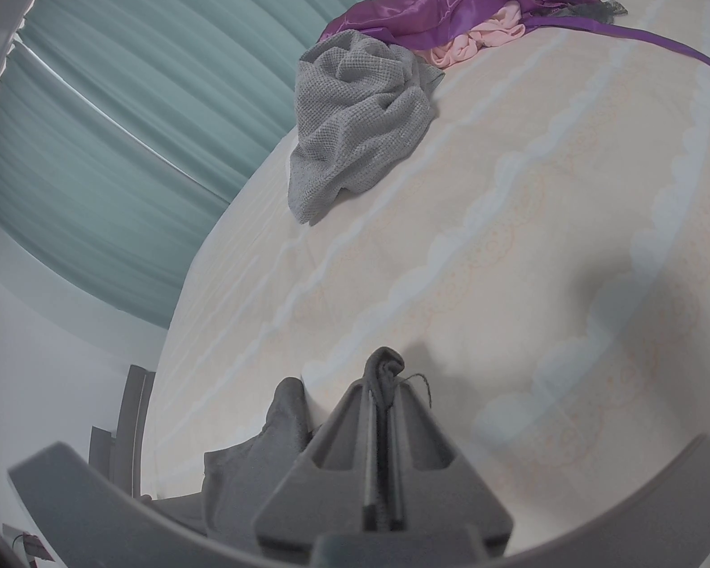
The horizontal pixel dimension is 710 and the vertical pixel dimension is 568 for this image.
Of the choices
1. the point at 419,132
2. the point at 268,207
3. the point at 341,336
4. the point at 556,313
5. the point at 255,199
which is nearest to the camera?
the point at 556,313

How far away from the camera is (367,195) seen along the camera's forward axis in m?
0.187

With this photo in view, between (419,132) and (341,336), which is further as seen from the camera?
(419,132)

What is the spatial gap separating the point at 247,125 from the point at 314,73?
1.317 m

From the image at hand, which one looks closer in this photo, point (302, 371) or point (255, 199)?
point (302, 371)

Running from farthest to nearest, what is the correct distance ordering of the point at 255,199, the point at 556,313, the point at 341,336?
the point at 255,199, the point at 341,336, the point at 556,313

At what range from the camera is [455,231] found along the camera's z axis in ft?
0.374

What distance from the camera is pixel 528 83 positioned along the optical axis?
4.34 inches

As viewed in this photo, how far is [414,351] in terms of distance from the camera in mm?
105

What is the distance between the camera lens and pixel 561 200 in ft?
0.252

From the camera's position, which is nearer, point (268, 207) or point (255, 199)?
point (268, 207)

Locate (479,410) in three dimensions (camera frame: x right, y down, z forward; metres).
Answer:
(0.046, 0.049, 0.076)

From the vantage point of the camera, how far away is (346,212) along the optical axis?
19.7 cm

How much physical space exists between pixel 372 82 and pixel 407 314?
7.39 inches

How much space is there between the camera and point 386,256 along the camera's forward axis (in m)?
0.142

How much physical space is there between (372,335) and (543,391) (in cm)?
8.4

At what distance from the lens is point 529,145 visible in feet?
0.319

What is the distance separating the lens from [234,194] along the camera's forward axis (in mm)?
1353

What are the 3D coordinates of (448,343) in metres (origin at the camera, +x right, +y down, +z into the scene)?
(0.040, 0.026, 0.095)

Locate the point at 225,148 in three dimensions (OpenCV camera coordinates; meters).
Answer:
(-0.784, -0.776, 1.148)

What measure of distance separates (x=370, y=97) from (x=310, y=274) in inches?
5.94

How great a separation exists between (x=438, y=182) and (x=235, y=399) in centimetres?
25.6

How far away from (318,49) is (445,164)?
0.587 feet
